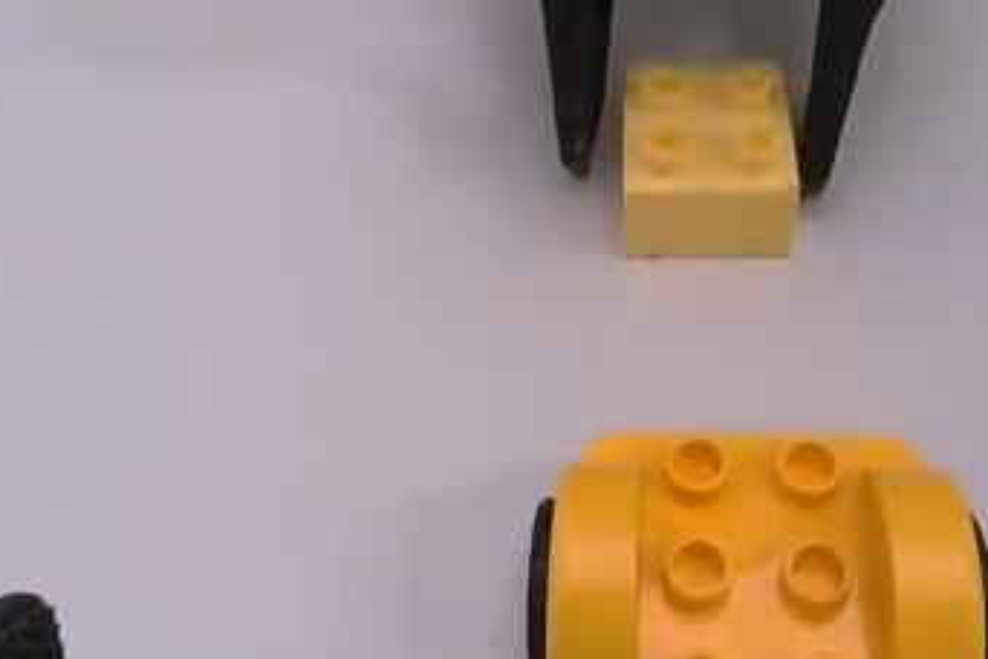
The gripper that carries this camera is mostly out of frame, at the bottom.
I'm aiming for the yellow car at 764,628: left or right from here?
right

Does the yellow block at 712,166 lie closer than 0.3 meters to the tips of the claw? Write 1 for yes and 0 for no.
1

Advance the TCP 0.02 meters along its approach direction: would it remain short of the yellow car at 764,628? Write 1 for yes and 0 for no.
1

